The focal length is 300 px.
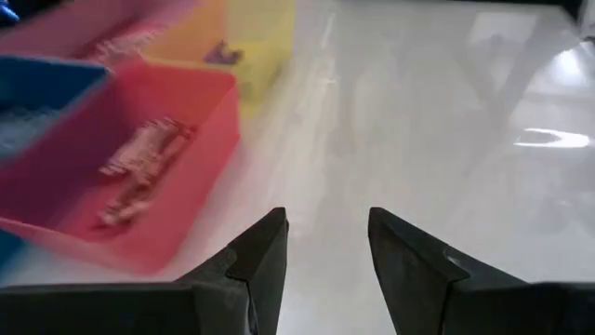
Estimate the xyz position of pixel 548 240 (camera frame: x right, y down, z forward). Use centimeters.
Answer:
(19.7, 5.4, 23.7)

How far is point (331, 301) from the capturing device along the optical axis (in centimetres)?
21.2

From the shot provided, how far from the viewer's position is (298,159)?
0.312 meters

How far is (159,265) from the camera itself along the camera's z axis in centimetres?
22.4

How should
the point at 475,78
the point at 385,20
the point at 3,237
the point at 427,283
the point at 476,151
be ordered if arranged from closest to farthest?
the point at 427,283
the point at 3,237
the point at 476,151
the point at 475,78
the point at 385,20

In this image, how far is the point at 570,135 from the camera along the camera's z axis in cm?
31.7

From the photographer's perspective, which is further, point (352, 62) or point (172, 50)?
point (352, 62)

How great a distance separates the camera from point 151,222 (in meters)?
0.198

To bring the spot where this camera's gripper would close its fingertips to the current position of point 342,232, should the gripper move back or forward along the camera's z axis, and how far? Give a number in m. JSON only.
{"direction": "forward", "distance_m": 0.141}

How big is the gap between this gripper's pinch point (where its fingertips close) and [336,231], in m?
0.147

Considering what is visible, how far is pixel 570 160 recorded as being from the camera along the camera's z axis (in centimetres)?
29.2

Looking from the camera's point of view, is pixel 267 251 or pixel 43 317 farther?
pixel 267 251

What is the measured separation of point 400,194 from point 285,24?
0.291m

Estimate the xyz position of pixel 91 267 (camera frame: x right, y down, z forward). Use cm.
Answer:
(-16.4, 7.5, 23.4)

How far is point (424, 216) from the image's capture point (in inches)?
10.15

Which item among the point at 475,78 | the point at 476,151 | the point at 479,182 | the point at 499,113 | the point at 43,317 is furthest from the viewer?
the point at 475,78

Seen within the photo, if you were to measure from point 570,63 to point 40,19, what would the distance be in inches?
28.96

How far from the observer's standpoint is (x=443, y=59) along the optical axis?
1.477 feet

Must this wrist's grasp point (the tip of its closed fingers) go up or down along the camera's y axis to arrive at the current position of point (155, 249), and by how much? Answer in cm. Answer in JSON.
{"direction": "down", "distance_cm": 3.6}

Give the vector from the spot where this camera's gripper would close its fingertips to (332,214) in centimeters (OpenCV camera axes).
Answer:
(1.8, 1.8, 15.4)

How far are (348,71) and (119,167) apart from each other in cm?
31.6

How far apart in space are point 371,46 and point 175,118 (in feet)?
1.081

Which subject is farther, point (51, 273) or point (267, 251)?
point (51, 273)

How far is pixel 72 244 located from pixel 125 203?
0.079m

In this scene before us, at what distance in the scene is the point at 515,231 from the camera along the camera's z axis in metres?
0.244

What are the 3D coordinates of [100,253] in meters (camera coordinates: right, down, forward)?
(-0.128, 0.052, 0.191)

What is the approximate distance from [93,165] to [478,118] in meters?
0.412
